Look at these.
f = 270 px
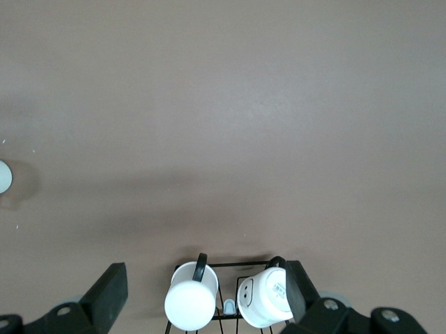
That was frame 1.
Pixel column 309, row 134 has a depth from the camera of 0.579 m.
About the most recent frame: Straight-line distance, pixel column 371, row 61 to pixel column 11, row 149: 0.782 m.
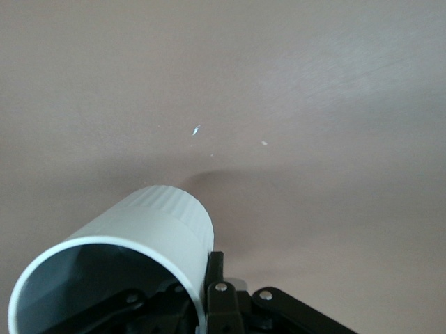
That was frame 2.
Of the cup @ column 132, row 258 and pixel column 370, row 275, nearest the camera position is the cup @ column 132, row 258.
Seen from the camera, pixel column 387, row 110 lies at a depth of 0.237 m.
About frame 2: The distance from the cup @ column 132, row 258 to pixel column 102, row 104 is 0.140 m.
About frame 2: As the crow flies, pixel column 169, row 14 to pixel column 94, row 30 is 0.067 m.
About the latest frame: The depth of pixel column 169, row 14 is 0.231 m.
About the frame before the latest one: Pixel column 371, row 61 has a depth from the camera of 0.562 m.
